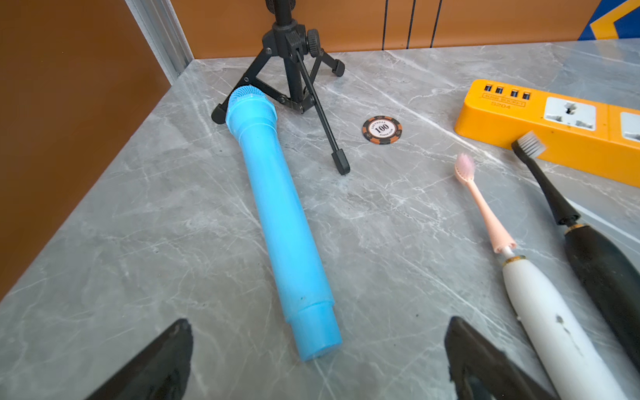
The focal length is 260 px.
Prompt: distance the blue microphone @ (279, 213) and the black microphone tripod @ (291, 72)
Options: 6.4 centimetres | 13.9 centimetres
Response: 13.9 centimetres

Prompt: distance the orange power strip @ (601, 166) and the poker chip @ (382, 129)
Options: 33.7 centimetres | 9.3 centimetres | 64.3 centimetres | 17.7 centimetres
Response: 17.7 centimetres

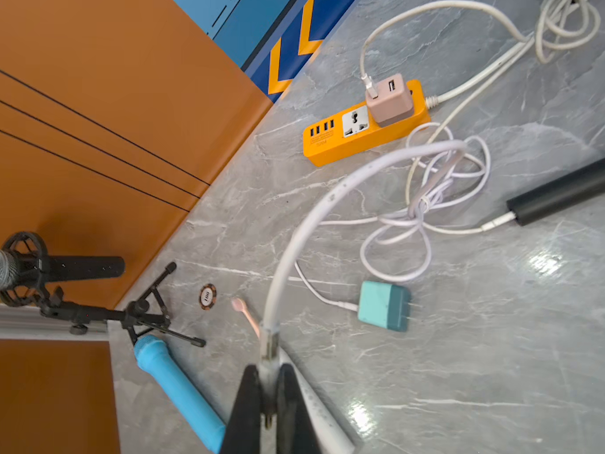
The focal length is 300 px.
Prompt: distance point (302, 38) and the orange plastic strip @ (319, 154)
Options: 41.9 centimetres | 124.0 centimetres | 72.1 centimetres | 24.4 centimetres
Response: 24.4 centimetres

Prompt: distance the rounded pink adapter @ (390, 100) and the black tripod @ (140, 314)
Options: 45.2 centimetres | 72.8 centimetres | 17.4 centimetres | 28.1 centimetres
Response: 45.2 centimetres

